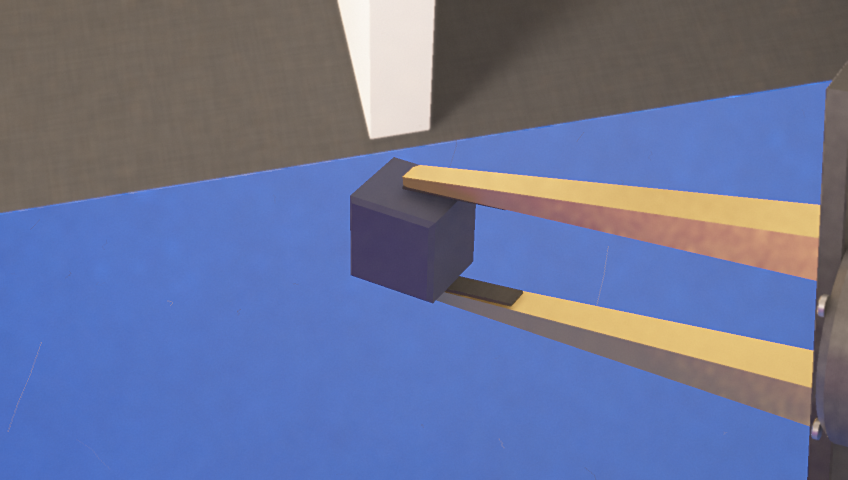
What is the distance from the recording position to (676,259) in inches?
23.08

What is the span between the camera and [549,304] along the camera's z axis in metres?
0.449

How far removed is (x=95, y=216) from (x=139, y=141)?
1.125m

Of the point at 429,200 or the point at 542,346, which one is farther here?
the point at 542,346

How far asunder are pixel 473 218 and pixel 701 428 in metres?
0.137

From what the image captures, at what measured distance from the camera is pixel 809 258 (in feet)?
1.286

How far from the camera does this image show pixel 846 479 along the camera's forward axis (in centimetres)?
43.3

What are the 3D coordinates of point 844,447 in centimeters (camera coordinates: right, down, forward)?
(10.3, 5.1, 42.4)

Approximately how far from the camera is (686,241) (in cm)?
40.8

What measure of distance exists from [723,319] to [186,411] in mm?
180

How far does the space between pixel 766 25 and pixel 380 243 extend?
141.1 centimetres

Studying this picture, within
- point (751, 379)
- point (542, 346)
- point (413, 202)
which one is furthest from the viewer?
point (542, 346)

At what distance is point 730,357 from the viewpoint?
1.386 feet

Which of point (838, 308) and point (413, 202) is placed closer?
point (838, 308)

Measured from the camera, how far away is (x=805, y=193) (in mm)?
601

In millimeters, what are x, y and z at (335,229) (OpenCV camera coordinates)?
(-30, -4, 590)

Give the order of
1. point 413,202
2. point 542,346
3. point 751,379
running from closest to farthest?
point 751,379 < point 413,202 < point 542,346

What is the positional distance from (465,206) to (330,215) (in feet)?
0.482

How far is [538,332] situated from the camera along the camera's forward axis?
447 millimetres

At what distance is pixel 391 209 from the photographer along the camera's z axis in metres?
0.443

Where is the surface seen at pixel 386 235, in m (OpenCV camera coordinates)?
(-0.010, -0.001, 0.446)

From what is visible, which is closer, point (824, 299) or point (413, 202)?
point (824, 299)

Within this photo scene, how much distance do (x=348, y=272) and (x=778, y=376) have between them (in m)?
0.201
